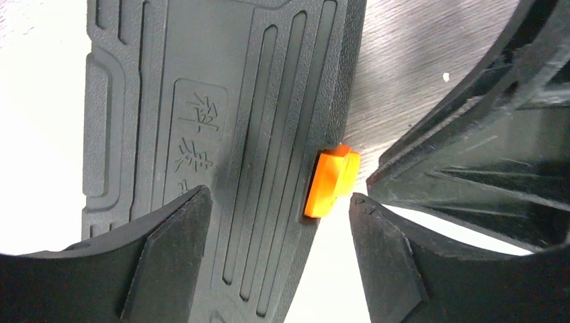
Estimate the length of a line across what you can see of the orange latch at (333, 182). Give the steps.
True span ≈ 3.9 cm
Edge pixels: (324, 216), (344, 145)
Span in the image = √((344 − 324)² + (216 − 145)²) = 74 px
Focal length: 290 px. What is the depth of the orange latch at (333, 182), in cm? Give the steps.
Depth = focal length × true span ÷ span in the image = 290 × 3.9 ÷ 74 = 15.3 cm
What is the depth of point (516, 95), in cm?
9.0
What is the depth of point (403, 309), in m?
0.082
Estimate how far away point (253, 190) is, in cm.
15.4
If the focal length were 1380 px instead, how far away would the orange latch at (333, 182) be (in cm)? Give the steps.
Depth = focal length × true span ÷ span in the image = 1380 × 3.9 ÷ 74 = 72.7 cm
